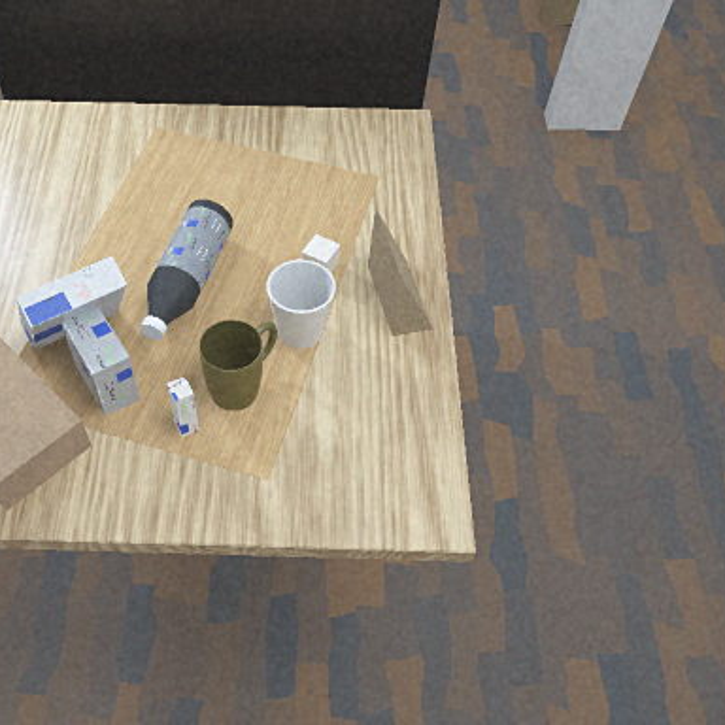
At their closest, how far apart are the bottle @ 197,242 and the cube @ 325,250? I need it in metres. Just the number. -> 0.11
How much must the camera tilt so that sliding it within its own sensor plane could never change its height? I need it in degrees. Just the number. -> 35
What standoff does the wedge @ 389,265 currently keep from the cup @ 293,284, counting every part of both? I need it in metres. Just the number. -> 0.07
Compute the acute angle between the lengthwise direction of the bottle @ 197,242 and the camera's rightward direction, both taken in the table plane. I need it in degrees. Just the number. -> 75
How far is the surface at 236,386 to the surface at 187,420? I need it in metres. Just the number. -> 0.07
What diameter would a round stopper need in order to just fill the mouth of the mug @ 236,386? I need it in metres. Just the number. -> 0.07
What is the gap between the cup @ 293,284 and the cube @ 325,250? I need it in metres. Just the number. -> 0.06
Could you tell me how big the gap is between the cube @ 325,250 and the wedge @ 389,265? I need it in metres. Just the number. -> 0.04
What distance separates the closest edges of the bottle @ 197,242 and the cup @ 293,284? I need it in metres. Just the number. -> 0.10
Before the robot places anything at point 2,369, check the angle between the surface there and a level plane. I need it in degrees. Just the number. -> 0
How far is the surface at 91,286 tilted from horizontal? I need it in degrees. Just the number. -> 29
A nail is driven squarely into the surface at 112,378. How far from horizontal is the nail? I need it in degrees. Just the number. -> 0
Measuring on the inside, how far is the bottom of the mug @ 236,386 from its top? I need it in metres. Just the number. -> 0.09
